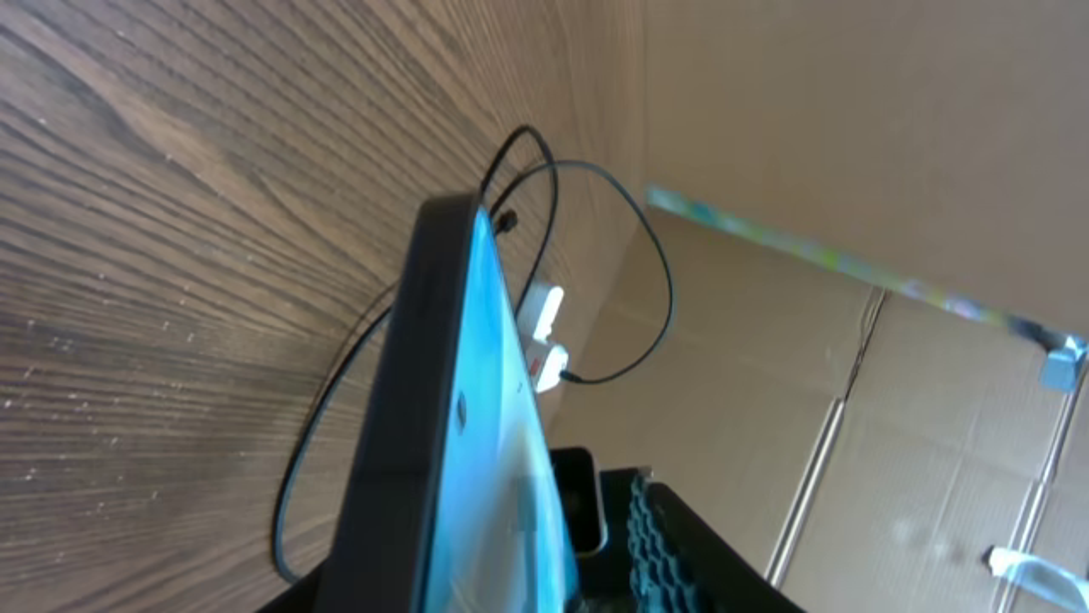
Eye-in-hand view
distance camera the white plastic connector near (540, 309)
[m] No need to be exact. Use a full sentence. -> The white plastic connector near (540, 309) sits 0.57 m from the camera.
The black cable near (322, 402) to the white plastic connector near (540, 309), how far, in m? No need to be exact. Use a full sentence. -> From the black cable near (322, 402) to the white plastic connector near (540, 309) it is 0.30 m.
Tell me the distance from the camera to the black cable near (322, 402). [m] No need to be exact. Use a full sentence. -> In camera coordinates, the black cable near (322, 402) has a depth of 0.31 m.
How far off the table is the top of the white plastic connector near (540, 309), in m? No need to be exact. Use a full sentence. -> The top of the white plastic connector near (540, 309) is 0.03 m above the table.
